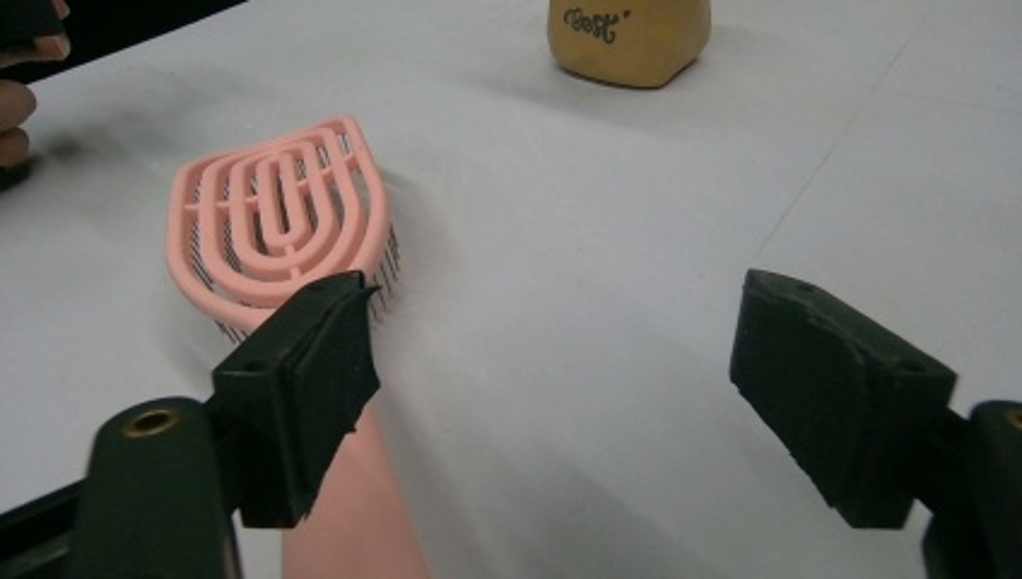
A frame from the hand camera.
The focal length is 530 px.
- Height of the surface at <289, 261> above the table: 0.028 meters
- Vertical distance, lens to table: 0.132 meters
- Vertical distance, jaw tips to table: 0.046 meters
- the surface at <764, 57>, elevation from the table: 0.000 meters
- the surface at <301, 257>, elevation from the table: 0.028 meters
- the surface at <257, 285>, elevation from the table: 0.028 meters
